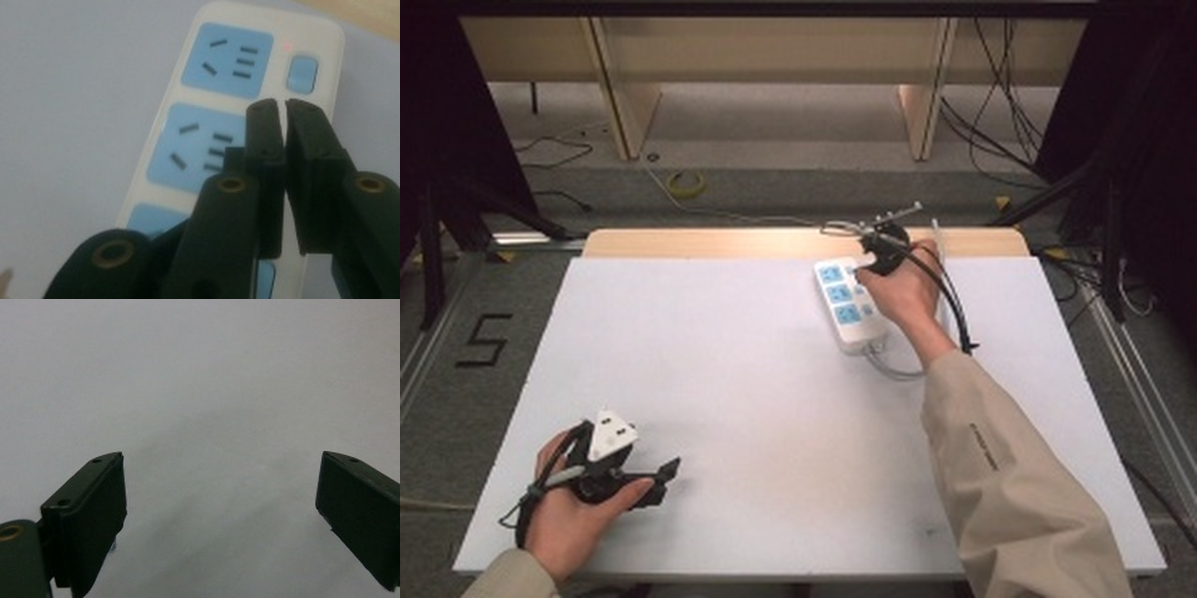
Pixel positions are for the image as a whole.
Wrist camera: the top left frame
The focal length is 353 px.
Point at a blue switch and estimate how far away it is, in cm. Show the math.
Pixel: (303, 73)
Edge pixels: (288, 71), (314, 77)
Apparent span = √((314 − 288)² + (77 − 71)²) = 27 px
Actual span ≈ 1.1 cm
Depth = focal length × actual span / apparent span = 353 × 1.1 / 27 = 14.4 cm
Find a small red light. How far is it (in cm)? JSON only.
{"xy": [286, 47], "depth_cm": 15.8}
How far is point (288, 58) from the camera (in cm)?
15.5
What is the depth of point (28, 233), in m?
0.157
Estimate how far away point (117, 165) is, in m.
0.168
